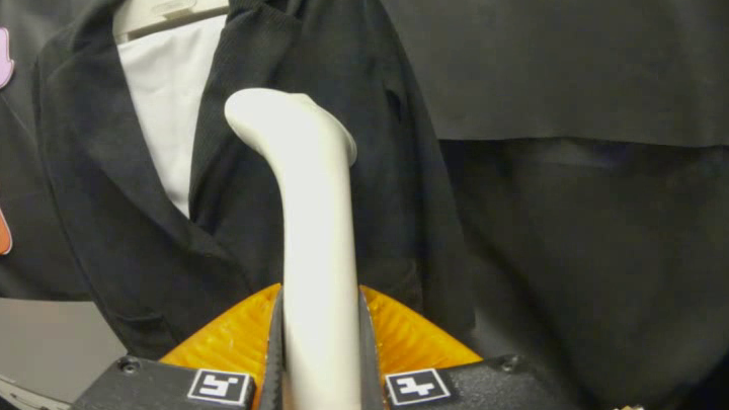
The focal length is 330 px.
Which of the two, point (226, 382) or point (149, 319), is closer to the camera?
point (226, 382)

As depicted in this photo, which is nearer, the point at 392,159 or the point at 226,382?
the point at 226,382

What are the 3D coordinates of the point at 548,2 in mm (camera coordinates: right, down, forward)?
(279, -308, 318)

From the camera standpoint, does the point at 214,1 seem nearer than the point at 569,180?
Yes

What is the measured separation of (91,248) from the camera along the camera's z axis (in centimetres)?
23.6

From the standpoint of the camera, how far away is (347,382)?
0.332ft

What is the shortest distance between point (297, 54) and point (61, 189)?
27.8cm

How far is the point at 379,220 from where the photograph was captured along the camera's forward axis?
0.300 metres

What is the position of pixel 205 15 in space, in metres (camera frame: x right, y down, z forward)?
(-0.145, -0.198, 0.226)

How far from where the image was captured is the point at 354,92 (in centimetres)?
26.7

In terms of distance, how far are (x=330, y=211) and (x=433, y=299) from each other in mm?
272

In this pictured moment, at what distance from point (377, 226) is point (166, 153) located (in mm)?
203

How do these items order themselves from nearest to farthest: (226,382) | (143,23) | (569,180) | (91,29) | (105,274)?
(226,382) → (91,29) → (143,23) → (105,274) → (569,180)

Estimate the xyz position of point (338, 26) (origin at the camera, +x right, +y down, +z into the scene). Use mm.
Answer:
(-19, -181, 250)

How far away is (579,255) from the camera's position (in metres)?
0.457

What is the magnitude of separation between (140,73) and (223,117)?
105 mm

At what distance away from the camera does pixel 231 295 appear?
279mm

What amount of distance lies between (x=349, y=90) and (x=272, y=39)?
0.274 feet

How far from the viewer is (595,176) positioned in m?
0.383

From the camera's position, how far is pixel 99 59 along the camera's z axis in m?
0.188

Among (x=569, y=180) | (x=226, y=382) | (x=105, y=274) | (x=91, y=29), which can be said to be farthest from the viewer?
(x=569, y=180)

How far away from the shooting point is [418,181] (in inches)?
12.56

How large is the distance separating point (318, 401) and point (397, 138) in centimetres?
25.1
